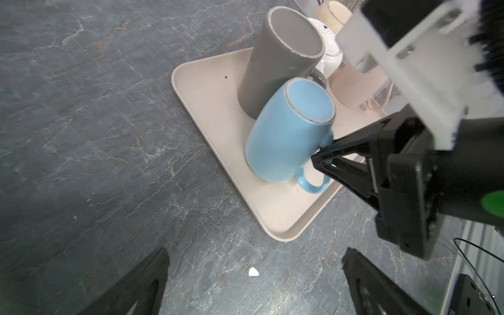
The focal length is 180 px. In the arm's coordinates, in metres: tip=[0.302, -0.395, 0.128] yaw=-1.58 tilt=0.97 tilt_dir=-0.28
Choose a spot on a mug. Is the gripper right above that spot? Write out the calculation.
Mug: pixel (291, 129)
Spot straight below the gripper: (217, 252)
Offset right in the picture ~ 0.045 m
Offset up in the picture ~ 0.099 m
Picture right, in the arm's axes = (cos(yaw), sin(yaw)) = (cos(-1.58), sin(-1.58)) = (-0.009, -1.000)
Picture up, in the arm's axes = (-sin(yaw), cos(yaw)) = (1.000, -0.009)
Move = offset right * picture right + offset up * picture up = 0.045 * (-0.009, -1.000) + 0.099 * (1.000, -0.009) = (0.099, -0.046) m
New position = tip + move = (0.302, -0.395) + (0.099, -0.046) = (0.401, -0.441) m
Distance to move = sqrt(0.099**2 + (-0.046)**2) = 0.109 m
Lined up (within 0.02 m)? 0.109 >= 0.02, so no
